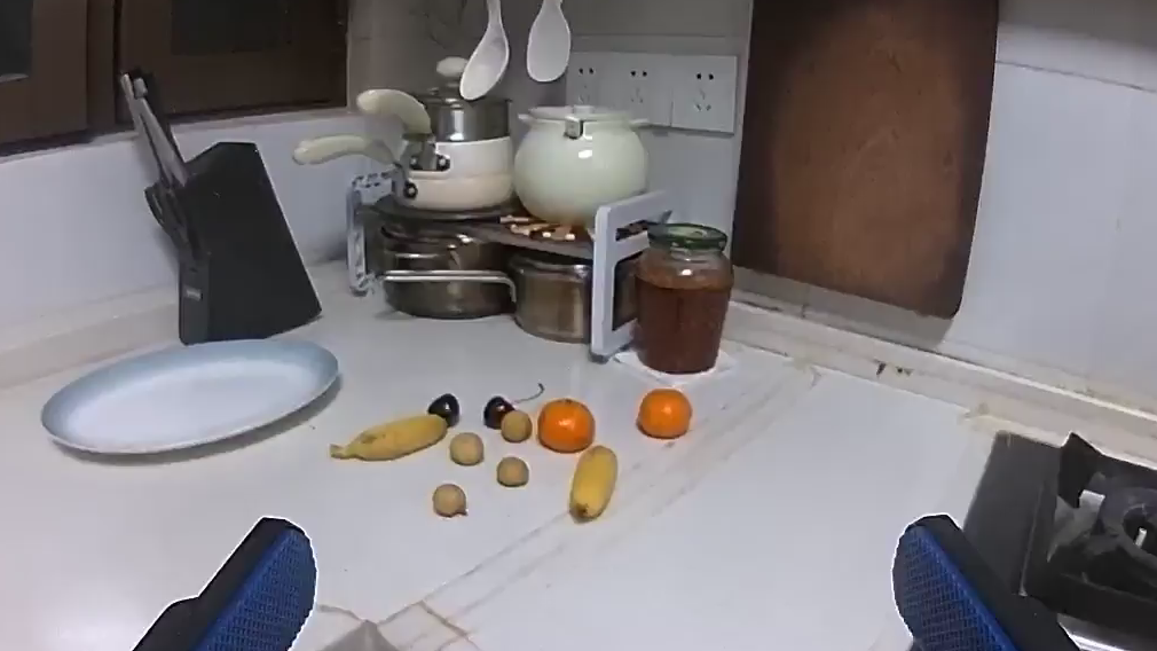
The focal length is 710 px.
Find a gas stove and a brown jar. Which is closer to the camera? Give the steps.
Gas stove: pixel (1155, 548), depth ≈ 36.2 cm
Brown jar: pixel (682, 298), depth ≈ 70.9 cm
Depths: 36.2 < 70.9
Closer to the camera: gas stove
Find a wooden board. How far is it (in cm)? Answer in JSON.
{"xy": [868, 118], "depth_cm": 66.8}
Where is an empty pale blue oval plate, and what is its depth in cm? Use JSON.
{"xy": [193, 399], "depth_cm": 61.5}
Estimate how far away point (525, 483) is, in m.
0.535
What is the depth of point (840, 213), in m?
0.711
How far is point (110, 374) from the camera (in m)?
0.610
